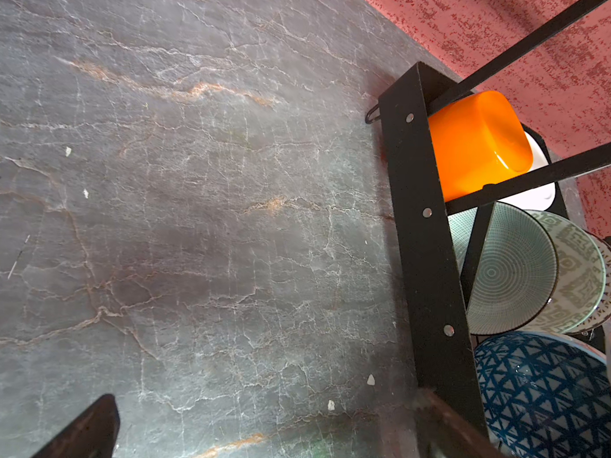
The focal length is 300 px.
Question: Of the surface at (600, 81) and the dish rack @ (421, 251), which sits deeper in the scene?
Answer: The surface at (600, 81).

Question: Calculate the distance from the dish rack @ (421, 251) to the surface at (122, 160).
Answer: Roughly 25.5 centimetres.

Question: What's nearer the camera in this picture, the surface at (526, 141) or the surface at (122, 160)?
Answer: The surface at (122, 160).

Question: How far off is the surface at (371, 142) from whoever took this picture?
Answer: Roughly 36.7 centimetres.

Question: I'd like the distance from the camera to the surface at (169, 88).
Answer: Roughly 23.3 centimetres.

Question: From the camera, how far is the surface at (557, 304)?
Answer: Roughly 32.9 centimetres.

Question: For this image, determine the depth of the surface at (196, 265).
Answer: Roughly 20.6 centimetres.

